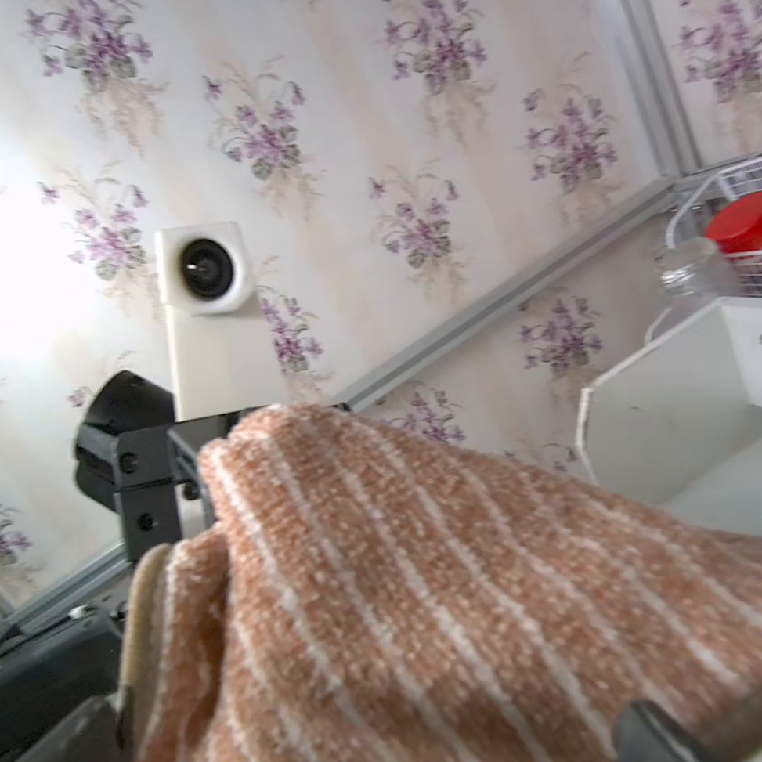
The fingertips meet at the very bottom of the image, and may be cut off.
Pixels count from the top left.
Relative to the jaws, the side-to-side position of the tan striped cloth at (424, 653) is 1.2 centimeters right.
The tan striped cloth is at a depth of 9.8 centimeters.
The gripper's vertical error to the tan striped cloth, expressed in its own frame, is 0.9 centimeters up.
